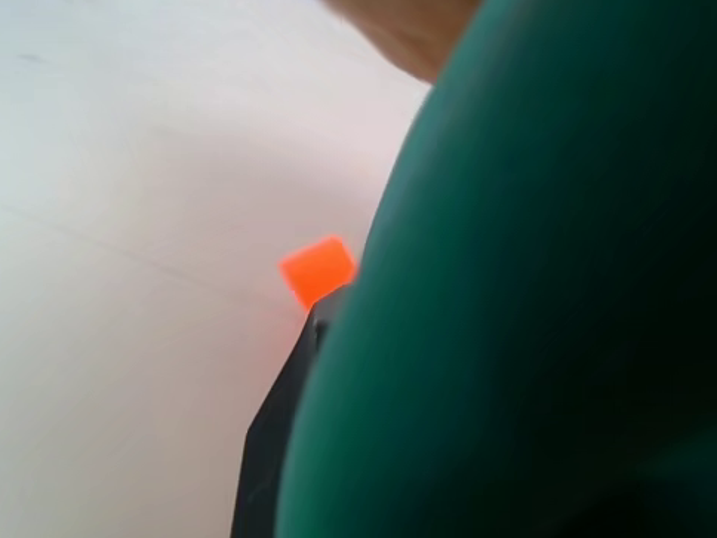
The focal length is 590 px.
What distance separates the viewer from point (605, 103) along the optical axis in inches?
2.28

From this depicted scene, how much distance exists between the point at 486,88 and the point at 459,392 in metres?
0.034

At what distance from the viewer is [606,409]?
0.057 m

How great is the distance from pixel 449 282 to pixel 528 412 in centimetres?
1.5

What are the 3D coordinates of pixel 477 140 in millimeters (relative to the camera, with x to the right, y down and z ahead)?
(13, -14, 65)

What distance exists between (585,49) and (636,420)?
37mm

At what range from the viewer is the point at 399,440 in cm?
6.0

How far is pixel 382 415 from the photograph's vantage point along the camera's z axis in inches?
2.39

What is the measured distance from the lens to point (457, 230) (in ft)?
0.203

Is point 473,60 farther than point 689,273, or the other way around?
point 473,60

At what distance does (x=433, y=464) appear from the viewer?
5.9 centimetres

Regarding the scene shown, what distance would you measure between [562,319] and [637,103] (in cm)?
2.2

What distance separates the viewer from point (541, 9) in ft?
0.213

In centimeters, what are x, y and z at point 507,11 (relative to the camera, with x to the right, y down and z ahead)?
(1.9, -3.2, 7.3)

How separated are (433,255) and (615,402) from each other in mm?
23

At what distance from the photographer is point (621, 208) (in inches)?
2.23

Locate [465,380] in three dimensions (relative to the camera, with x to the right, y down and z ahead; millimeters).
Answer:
(11, 11, 60)

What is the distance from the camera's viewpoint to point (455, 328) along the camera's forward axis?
0.200ft
